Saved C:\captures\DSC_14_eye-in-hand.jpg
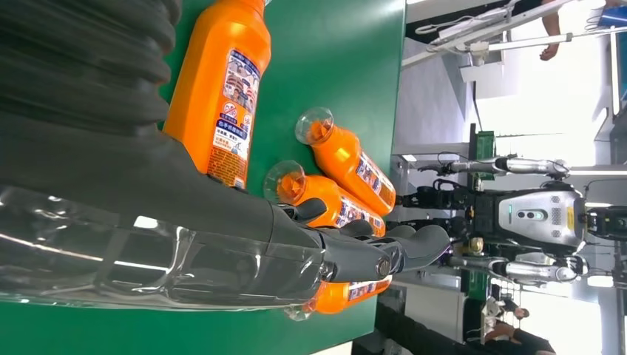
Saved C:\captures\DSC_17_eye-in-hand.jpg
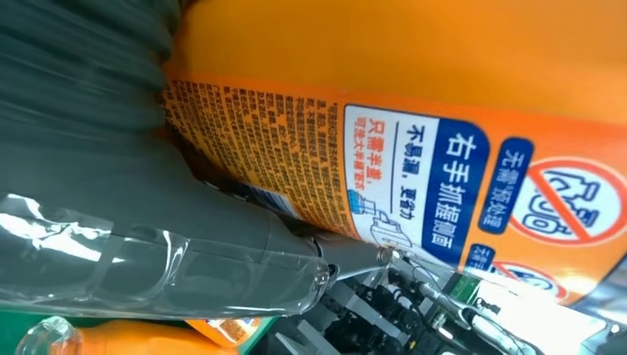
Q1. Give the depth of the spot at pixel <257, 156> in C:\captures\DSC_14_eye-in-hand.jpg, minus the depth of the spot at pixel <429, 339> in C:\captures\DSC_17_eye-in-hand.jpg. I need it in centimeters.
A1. -85.8 cm

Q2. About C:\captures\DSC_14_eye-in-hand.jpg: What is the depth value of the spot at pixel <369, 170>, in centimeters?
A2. 55.9 cm

